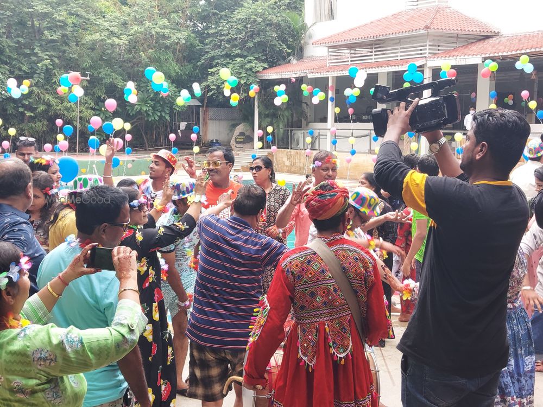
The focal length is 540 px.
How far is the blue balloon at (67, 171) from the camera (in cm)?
648.0
